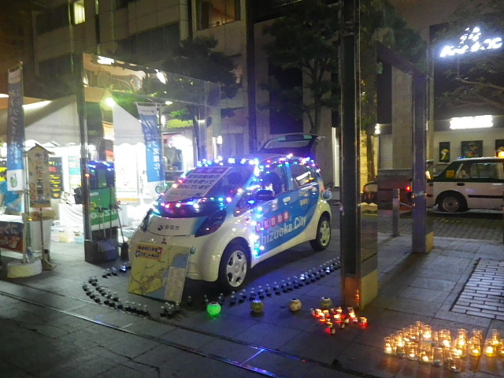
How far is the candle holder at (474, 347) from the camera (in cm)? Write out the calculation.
Edges: (474, 336), (474, 356)
Physical span ≈ 14.6 cm
Span in the image = 356 − 336 = 20 px
Focal length ≈ 410 px
Distance = focal length × physical span ÷ span in the image = 410 × 14.6 ÷ 20 = 299.3 cm
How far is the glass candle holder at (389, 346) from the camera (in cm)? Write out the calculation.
Edges: (387, 336), (389, 354)
Physical span ≈ 13.2 cm
Span in the image = √((389 − 387)² + (354 − 336)²) = 18 px
Distance = focal length × physical span ÷ span in the image = 410 × 13.2 ÷ 18 = 300.7 cm
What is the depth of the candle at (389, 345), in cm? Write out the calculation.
Edges: (387, 336), (389, 354)
Physical span ≈ 13.2 cm
Span in the image = √((389 − 387)² + (354 − 336)²) = 18 px
Distance = focal length × physical span ÷ span in the image = 410 × 13.2 ÷ 18 = 300.7 cm
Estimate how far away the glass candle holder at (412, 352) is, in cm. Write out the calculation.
Edges: (413, 341), (412, 360)
Physical span ≈ 13.0 cm
Span in the image = √((413 − 412)² + (360 − 341)²) = 19 px
Distance = focal length × physical span ÷ span in the image = 410 × 13.0 ÷ 19 = 280.5 cm
